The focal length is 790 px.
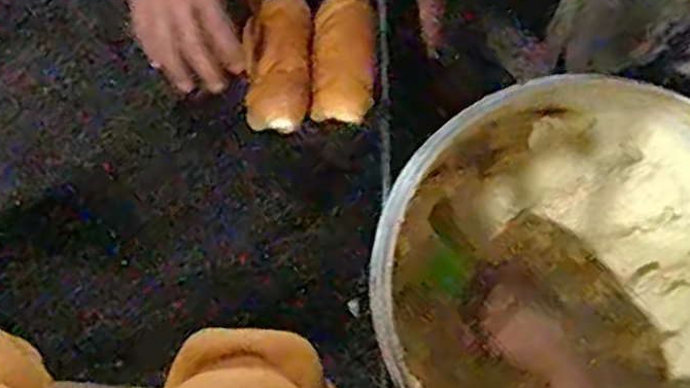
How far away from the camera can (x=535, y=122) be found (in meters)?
0.662

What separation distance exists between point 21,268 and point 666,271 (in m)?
0.528

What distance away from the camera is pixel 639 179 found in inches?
25.73

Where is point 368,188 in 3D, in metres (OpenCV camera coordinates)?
(0.019, -0.005, 0.696)

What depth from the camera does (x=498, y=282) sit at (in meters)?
0.701

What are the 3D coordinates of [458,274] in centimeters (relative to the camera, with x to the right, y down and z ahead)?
(9.9, 7.0, 70.5)

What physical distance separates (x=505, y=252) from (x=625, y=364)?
13.0 centimetres

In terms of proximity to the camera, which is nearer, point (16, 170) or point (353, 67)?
point (16, 170)

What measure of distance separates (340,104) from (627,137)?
0.778 ft

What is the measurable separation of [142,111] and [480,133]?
287 mm

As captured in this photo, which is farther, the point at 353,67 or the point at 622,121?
the point at 353,67

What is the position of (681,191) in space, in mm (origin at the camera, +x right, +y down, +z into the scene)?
(264, -2, 642)

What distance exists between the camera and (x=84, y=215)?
65.9 centimetres

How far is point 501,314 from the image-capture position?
2.293 feet

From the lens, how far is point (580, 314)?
0.678 meters

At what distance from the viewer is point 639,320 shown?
65.8 cm

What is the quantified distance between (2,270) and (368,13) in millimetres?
392

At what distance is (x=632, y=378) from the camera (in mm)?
647

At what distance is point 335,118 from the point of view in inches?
27.23

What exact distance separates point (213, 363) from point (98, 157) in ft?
0.703
